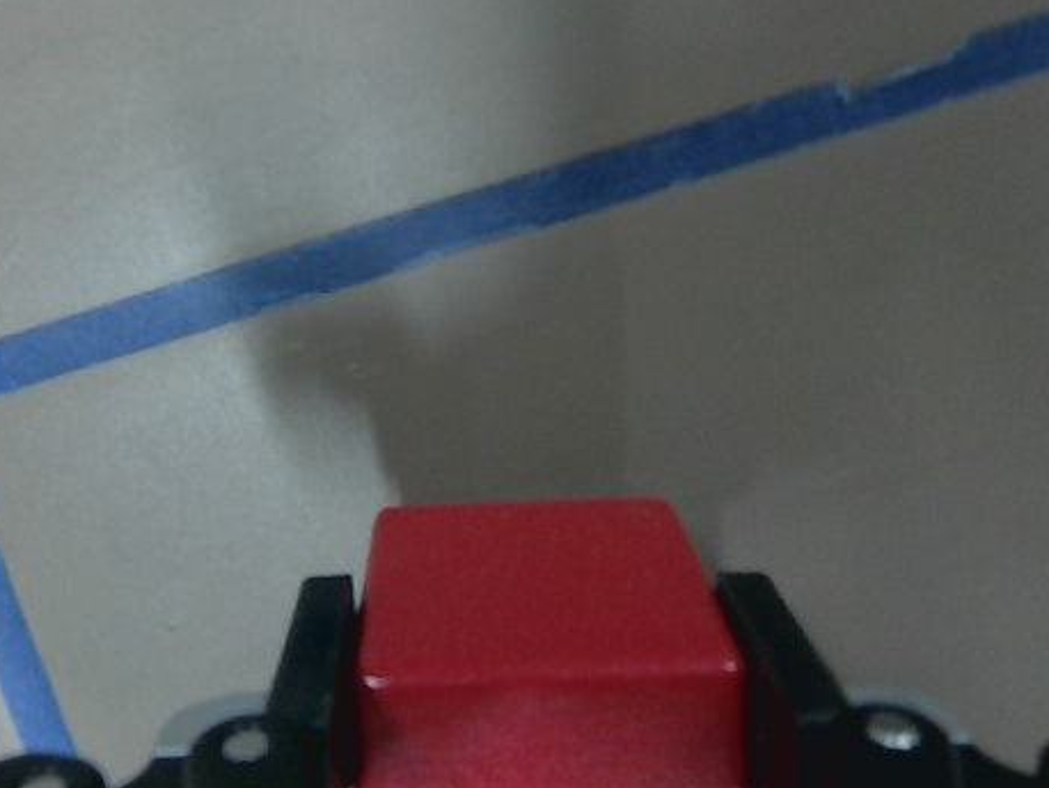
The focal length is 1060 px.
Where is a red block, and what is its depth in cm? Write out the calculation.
Position in the image: (548, 653)
Opposite edges: (363, 648), (734, 648)
Size in pixels = 734 − 363 = 371 px
Real size ≈ 4.6 cm
Depth = focal length × real size / size in pixels = 1060 × 4.6 / 371 = 13.1 cm
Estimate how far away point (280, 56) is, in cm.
18.4
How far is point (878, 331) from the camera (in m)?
0.191
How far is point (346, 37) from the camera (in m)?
0.184
